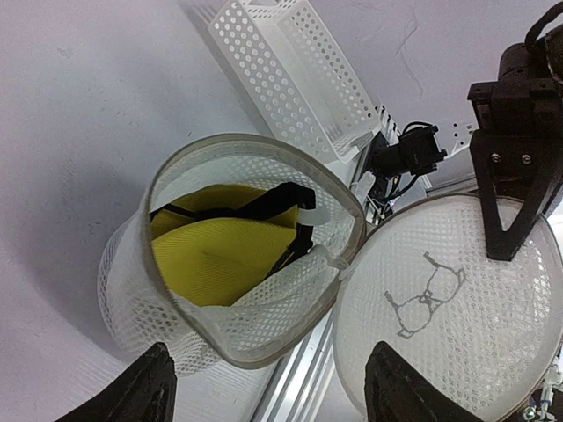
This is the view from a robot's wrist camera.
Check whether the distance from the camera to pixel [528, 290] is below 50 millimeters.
no
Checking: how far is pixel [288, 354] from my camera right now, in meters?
roughly 0.340 meters
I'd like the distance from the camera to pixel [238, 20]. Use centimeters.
roughly 35.4 centimeters
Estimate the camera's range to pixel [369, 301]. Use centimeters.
roughly 18.3 centimeters
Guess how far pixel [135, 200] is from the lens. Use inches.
roughly 10.8 inches
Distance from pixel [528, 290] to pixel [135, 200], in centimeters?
roughly 31.8 centimeters
